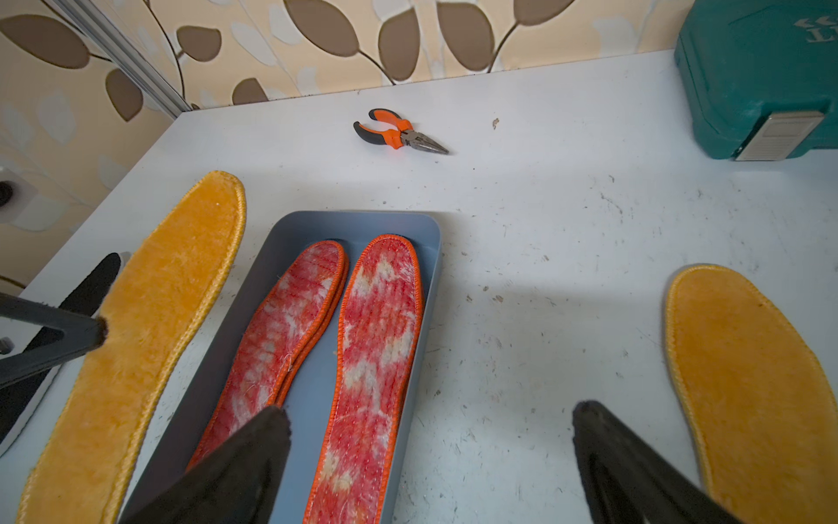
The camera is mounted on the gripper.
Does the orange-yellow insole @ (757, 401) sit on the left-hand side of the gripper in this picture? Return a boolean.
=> False
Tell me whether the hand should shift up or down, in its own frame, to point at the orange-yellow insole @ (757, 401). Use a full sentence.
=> To aim directly at the orange-yellow insole @ (757, 401), the end effector must shift, in its own frame, down.
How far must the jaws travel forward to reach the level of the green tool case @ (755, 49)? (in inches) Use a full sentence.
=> The green tool case @ (755, 49) lies ahead of the gripper tips, along the gripper axis, by 9.7 in.
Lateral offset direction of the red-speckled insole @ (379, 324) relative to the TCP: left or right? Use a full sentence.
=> To grasp the red-speckled insole @ (379, 324), the jaws have to slide left.
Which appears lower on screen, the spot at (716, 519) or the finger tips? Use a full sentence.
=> In the shot, the spot at (716, 519) appears lower than the finger tips.
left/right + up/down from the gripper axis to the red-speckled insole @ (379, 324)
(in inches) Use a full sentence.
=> Aligning the claw with the red-speckled insole @ (379, 324) in the gripper frame takes 1.6 in left and 2.8 in down.
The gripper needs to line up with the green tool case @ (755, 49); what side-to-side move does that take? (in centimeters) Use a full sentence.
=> The left/right displacement of the green tool case @ (755, 49) relative to the tool tip is 28.8 cm right.
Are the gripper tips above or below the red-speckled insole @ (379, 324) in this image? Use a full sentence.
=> The gripper tips appear below the red-speckled insole @ (379, 324) in the image.
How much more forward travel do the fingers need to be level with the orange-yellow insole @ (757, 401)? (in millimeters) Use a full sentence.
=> Counting only the direction the gripper points, the orange-yellow insole @ (757, 401) is ahead of the jaw tips by 62 mm.
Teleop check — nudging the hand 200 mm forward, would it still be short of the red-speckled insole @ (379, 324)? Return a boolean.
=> False
